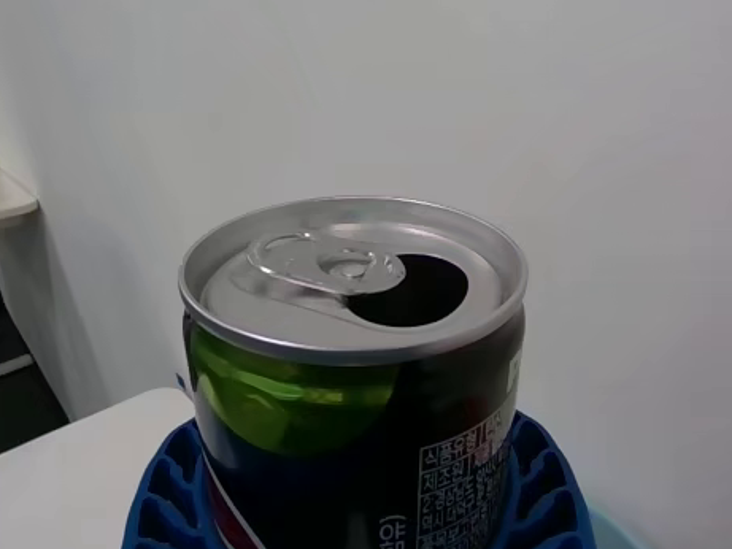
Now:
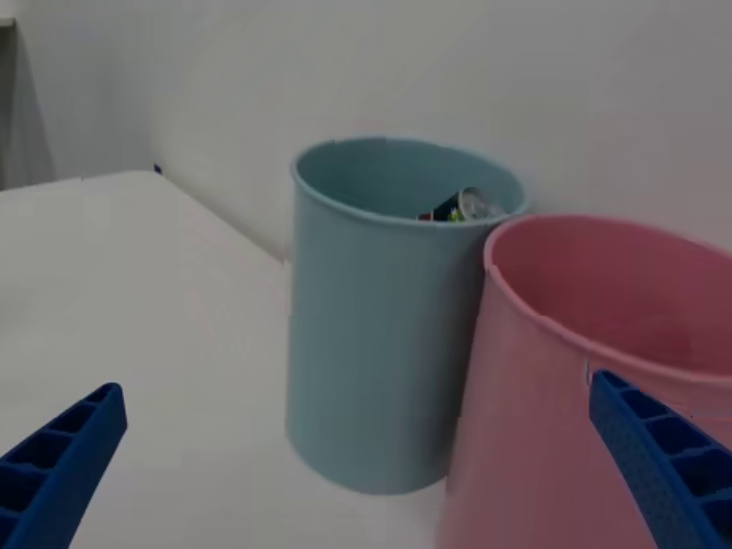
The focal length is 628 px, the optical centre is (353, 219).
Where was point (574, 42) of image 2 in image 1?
[719, 345]
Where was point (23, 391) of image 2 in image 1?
out of view
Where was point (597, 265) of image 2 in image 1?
out of view
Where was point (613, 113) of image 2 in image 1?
out of view
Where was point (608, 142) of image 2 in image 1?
out of view
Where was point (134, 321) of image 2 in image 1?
out of view
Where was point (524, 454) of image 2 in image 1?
out of view
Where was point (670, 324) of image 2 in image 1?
out of view
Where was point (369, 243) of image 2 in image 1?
out of view
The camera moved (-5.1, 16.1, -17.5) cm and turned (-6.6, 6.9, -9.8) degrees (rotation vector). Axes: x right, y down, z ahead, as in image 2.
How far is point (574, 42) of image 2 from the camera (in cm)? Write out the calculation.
Same point in image 1: (719, 345)
Lens distortion: small
With the camera's turn undone = (719, 345) rotated by (6.6, -6.9, 9.8) degrees = (600, 316)
Disparity in y = 316 - 42 = 274 px
Pixels from centre = 316 - 219 = 97 px
Depth = (focal length * move down - pixels from centre * move ahead) / disparity = (628 * 16.1 - 97 * (-17.5)) / 274 = (10110.8 - (-1697.5)) / 274 = 11808.3 / 274 = 43.1 cm
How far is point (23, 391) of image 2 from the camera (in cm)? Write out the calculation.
Same point in image 1: out of view, so can't triangulate
Depth: about 50.3 cm
